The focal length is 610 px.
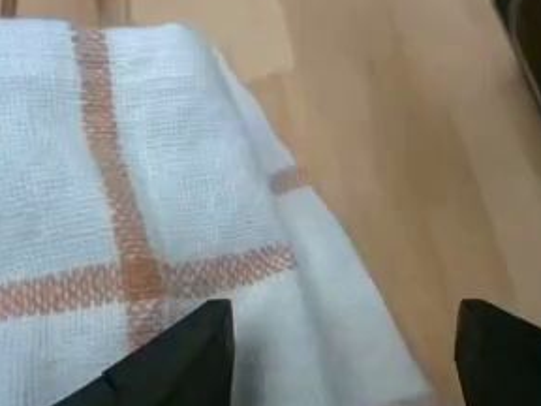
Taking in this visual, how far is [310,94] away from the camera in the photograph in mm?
167

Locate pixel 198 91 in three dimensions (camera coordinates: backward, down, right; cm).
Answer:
(-14.7, -2.7, -1.7)

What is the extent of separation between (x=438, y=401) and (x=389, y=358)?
0.51 inches

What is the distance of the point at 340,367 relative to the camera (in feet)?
0.410

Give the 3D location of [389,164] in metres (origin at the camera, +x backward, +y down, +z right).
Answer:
(-0.153, -0.010, 0.030)

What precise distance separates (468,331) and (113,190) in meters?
0.081

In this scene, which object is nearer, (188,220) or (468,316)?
(468,316)

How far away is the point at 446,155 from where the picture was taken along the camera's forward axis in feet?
0.494

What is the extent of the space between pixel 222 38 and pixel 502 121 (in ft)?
0.273

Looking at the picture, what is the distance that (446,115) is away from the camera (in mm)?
155

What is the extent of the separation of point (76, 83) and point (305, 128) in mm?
59

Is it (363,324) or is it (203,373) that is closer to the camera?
(203,373)

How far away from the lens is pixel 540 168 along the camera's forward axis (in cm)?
14.2

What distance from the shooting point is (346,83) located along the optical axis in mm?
166

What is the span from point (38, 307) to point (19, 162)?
34 millimetres

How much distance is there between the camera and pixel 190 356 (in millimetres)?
79

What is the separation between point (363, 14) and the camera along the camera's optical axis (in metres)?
0.175

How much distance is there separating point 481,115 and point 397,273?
4.7 centimetres

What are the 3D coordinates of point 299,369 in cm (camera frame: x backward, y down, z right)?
(-12.0, 3.3, 0.6)

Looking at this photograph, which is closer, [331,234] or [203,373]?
[203,373]

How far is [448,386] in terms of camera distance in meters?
0.126
